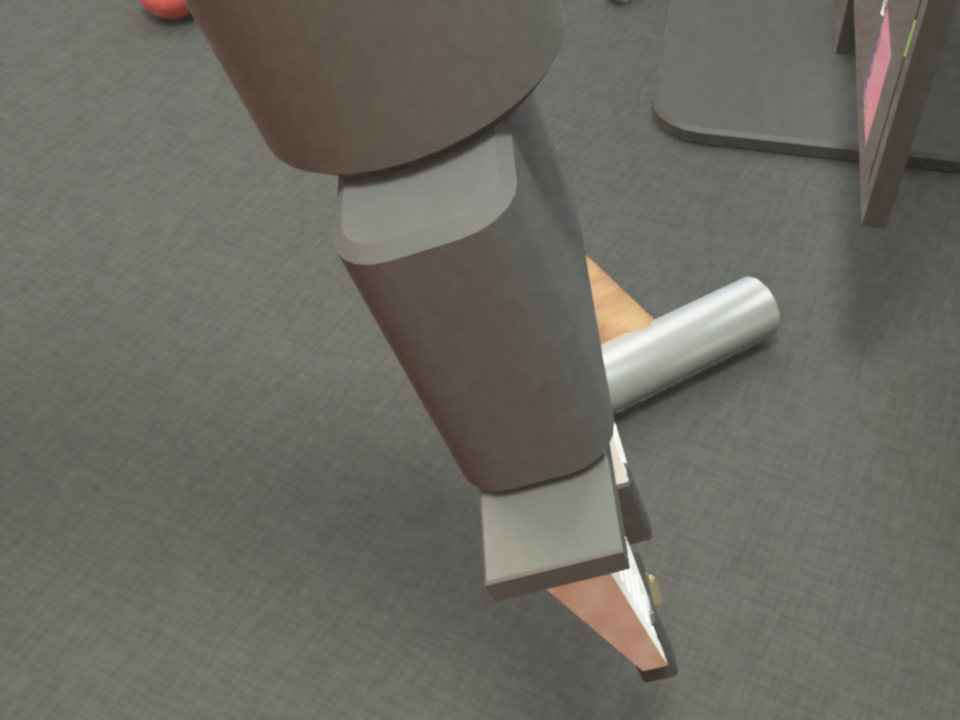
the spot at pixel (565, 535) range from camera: 196 millimetres
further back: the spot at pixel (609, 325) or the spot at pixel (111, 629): the spot at pixel (609, 325)
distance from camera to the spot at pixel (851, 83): 601 millimetres
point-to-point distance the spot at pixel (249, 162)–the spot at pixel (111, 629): 259 millimetres
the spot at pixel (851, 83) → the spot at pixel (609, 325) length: 235 millimetres
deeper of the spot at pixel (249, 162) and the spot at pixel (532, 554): the spot at pixel (249, 162)
